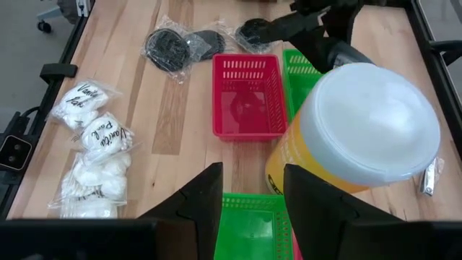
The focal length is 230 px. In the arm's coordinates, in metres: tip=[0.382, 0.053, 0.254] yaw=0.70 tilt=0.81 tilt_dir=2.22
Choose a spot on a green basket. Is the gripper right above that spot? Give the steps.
Green basket: at (255, 228)
Spot straight below the gripper: (227, 220)
Gap right in the picture ≈ 0.043 m
Gap up in the picture ≈ -0.010 m
Picture right, in the arm's axes = (cos(yaw), sin(yaw)) = (cos(0.70), sin(0.70)) = (0.765, 0.644)
Picture up, in the arm's axes = (-sin(yaw), cos(yaw)) = (-0.644, 0.765)
Move = gap right × picture right + gap up × picture up = 0.043 × (0.765, 0.644) + (-0.010) × (-0.644, 0.765) = (0.039, 0.020) m
New position = tip + move = (0.382, 0.053) + (0.039, 0.020) = (0.421, 0.073) m
Distance to move = √(0.039² + 0.020²) = 0.044 m
Lined up (within 0.02 m)? 0.044 ≥ 0.02, so no
